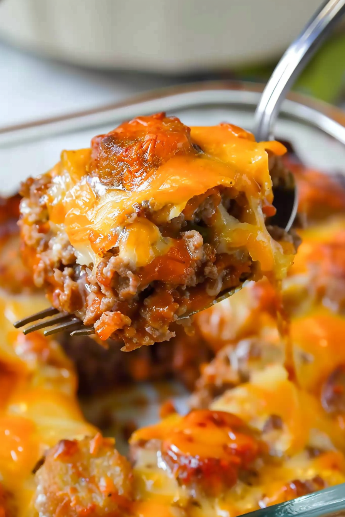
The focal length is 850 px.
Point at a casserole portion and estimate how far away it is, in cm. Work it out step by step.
Pixel: (152, 225)
Edges: (30, 264), (278, 173)
Size in pixels = sqrt((278 - 30)^2 + (264 - 173)^2) = 264 px
Actual size ≈ 8.0 cm
Depth = focal length * actual size / size in pixels = 850 * 8.0 / 264 = 25.8 cm
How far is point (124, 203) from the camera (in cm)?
25.0
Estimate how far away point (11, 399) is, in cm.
30.7
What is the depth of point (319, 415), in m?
0.309
